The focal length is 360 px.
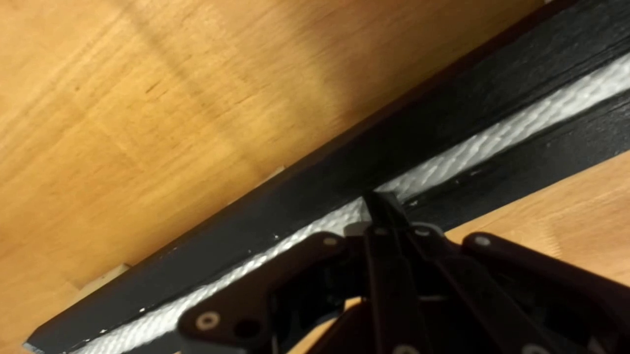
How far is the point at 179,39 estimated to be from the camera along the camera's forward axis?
195mm

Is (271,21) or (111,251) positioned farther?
(111,251)

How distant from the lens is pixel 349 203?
0.570 feet

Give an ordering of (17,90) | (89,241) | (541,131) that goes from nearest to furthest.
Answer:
(541,131), (17,90), (89,241)

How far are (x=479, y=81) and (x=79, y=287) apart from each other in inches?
13.78

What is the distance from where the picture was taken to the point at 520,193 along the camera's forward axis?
0.161 m

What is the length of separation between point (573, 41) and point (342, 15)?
0.099m

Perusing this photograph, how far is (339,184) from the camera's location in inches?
6.65

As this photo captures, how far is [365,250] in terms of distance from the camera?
0.378ft

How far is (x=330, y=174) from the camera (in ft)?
0.547

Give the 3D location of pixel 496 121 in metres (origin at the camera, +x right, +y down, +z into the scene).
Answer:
(0.072, -0.023, 0.145)

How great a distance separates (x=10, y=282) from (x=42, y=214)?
0.348ft

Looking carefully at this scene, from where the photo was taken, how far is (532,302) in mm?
108

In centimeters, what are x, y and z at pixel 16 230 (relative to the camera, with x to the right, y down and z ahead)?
(-23.9, 4.1, 28.8)

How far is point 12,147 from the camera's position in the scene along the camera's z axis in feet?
0.803

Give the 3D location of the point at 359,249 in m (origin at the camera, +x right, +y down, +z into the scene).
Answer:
(0.015, 0.024, 0.126)

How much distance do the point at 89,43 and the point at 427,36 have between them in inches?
7.20

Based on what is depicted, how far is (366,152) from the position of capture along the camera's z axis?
0.521 ft

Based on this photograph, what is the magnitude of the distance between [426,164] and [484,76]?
4.2 centimetres

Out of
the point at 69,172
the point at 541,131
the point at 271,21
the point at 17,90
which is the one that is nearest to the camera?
the point at 541,131

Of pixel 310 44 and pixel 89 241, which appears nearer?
pixel 310 44

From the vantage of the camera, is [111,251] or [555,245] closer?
[555,245]

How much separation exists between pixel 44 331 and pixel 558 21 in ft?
1.125
